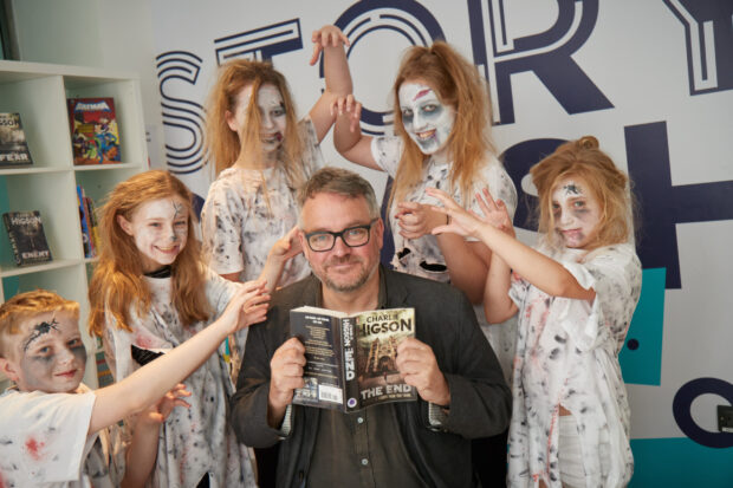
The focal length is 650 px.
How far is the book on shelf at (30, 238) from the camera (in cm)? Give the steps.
Opposite edges: (19, 211), (35, 265)
Actual span ≈ 31.7 cm
Span in pixels = √((35 − 19)² + (265 − 211)²) = 56 px
Depth = focal length × actual span / span in pixels = 650 × 31.7 / 56 = 367.9 cm
